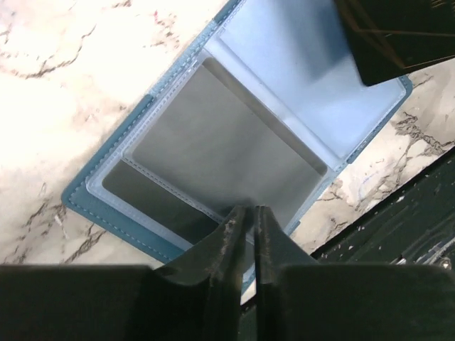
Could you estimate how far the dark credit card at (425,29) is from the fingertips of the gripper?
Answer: 10.4 centimeters
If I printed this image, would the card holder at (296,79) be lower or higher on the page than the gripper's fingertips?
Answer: higher
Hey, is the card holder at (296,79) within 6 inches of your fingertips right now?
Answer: yes
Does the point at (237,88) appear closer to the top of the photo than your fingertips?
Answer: yes
